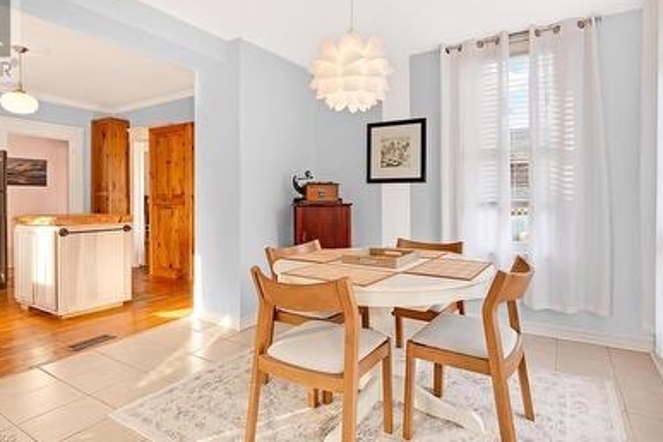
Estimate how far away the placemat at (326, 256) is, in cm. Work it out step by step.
Edges: (284, 258), (359, 251)
Real size ≈ 41.5 cm
Size in the image = √((359 − 284)² + (258 − 251)²) = 75 px
Focal length ≈ 380 px
Depth = focal length × real size / size in the image = 380 × 41.5 / 75 = 210.3 cm
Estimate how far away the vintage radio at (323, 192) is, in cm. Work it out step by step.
Edges: (304, 191), (339, 191)
Real size ≈ 31.7 cm
Size in the image = 339 − 304 = 35 px
Depth = focal length × real size / size in the image = 380 × 31.7 / 35 = 344.2 cm
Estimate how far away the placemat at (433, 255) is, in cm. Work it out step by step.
Edges: (417, 253), (448, 253)
Real size ≈ 18.1 cm
Size in the image = 448 − 417 = 31 px
Depth = focal length × real size / size in the image = 380 × 18.1 / 31 = 221.9 cm
